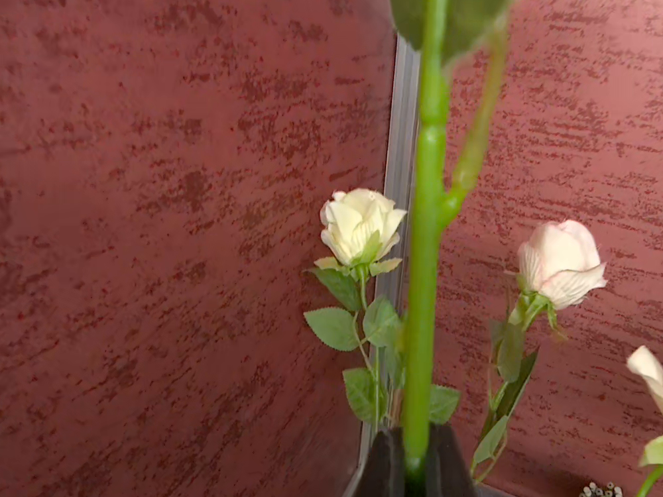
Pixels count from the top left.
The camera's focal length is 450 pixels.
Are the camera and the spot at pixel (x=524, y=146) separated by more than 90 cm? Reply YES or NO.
NO.

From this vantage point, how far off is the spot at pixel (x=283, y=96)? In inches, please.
13.4 in.

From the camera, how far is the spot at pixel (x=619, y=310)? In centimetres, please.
49.9 cm.

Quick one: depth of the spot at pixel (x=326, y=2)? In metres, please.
0.355 m.

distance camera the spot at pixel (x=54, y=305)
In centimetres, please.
23.5 cm.

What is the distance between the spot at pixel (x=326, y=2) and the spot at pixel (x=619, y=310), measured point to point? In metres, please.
0.462 m.

